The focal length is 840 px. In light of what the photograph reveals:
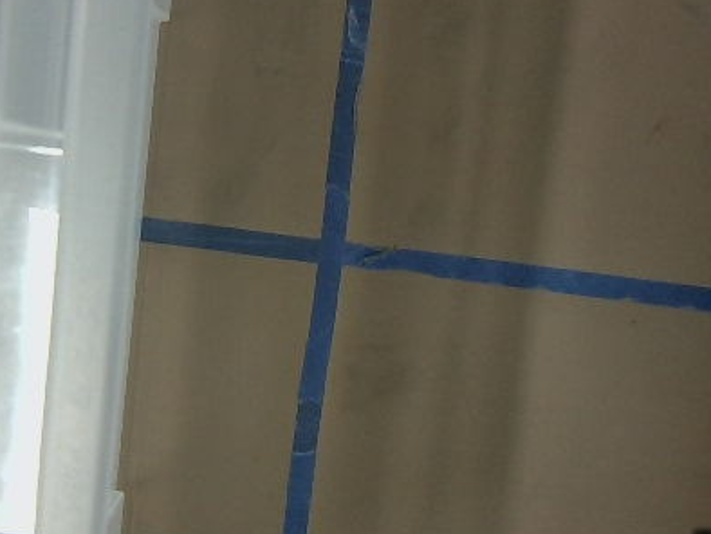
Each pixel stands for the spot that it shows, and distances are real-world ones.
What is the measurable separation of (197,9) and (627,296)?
0.21m

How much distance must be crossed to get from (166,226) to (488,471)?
0.542 feet

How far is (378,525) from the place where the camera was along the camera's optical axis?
1.151 feet

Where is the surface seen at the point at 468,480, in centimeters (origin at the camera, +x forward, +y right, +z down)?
(34.8, 4.7, 8.8)

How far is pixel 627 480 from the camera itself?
348mm

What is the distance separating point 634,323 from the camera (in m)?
0.34

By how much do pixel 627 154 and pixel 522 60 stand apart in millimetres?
56

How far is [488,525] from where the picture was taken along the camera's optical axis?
0.35 meters

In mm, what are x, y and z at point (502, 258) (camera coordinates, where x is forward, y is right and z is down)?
(338, 59, -3)

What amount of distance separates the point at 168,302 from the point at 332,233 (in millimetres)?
72

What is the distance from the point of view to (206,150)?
33.4 cm

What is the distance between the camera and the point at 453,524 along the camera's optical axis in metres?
0.35

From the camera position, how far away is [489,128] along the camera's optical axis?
333 mm

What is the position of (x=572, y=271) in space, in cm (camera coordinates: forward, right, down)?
(33.9, 8.8, 0.2)

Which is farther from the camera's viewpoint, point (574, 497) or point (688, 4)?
point (574, 497)

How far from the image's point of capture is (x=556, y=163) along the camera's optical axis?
0.33 m

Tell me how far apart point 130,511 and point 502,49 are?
0.791 feet

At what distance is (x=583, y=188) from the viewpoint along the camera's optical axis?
33.5 cm

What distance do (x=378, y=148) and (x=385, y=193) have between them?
0.060 feet
